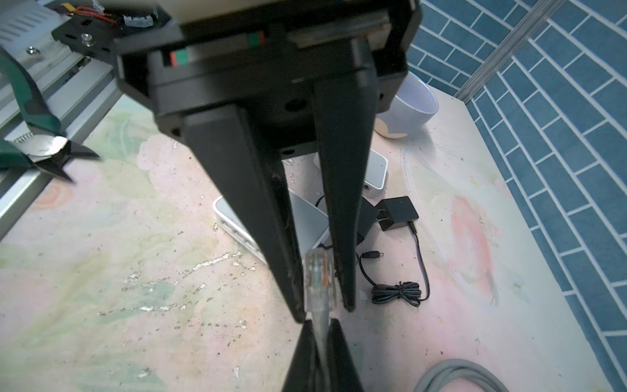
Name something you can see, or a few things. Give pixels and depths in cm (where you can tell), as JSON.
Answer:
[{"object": "black power adapter", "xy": [397, 210], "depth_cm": 29.7}, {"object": "grey cable", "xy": [320, 335]}, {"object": "clear plug", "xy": [318, 278]}, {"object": "white switch", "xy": [230, 211]}]

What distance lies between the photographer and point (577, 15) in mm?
484

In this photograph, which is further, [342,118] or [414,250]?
[414,250]

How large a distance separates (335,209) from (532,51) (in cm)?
80.9

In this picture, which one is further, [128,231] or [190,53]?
[128,231]

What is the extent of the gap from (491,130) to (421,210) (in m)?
0.46

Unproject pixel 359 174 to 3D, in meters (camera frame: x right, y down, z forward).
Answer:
(0.013, -0.009, 0.070)

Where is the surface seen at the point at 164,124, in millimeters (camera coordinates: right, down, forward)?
(-47, -23, 67)

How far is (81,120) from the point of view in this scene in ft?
0.75

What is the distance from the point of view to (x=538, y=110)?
517mm

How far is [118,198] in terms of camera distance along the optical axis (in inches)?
8.04

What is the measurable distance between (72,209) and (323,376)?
0.25 m

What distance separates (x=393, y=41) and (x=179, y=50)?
0.07 m

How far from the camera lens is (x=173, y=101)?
6.3 centimetres

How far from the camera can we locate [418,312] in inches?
10.35

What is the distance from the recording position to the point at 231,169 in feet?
0.22

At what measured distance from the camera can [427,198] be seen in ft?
1.24

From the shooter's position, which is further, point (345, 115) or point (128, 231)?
point (128, 231)
